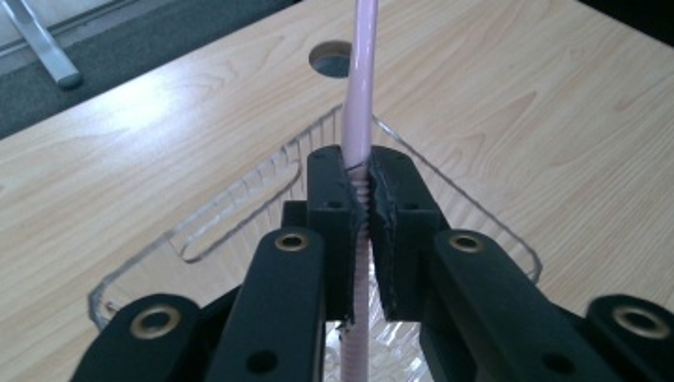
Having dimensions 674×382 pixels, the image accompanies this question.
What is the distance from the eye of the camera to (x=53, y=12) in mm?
1342

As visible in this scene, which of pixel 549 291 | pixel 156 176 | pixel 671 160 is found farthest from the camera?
pixel 671 160

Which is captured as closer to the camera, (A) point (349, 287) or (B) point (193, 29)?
(A) point (349, 287)

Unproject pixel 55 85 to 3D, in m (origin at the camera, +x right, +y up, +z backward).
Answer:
(-0.824, 0.310, -1.162)

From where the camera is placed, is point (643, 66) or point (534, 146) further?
point (643, 66)

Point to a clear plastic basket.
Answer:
(214, 220)

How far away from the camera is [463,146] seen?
296 mm

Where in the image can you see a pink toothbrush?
(360,83)

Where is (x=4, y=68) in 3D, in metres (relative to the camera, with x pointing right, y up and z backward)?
(-0.996, 0.368, -1.187)

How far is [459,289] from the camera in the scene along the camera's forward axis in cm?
6.6

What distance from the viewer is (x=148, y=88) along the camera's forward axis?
0.31 metres

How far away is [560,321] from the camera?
5.8 centimetres

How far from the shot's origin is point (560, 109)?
1.060ft

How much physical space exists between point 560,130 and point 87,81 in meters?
1.29

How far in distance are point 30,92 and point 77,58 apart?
6.77 inches

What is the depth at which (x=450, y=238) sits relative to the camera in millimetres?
80

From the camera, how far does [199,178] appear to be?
0.27 m

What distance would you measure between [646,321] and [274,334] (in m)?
0.06

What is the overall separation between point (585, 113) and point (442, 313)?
31.3 cm
